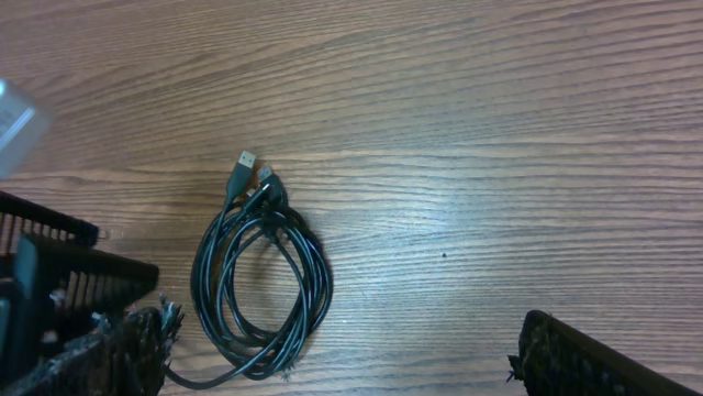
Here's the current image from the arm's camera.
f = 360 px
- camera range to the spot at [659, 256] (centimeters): 24.7
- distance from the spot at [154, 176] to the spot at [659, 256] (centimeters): 42.7
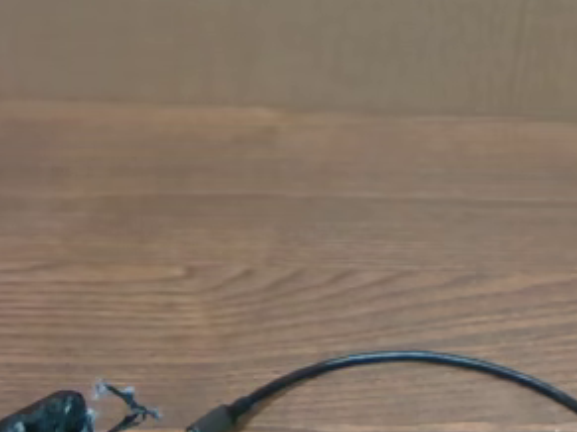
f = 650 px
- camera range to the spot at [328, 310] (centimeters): 37.2
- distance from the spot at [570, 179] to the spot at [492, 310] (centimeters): 19.0
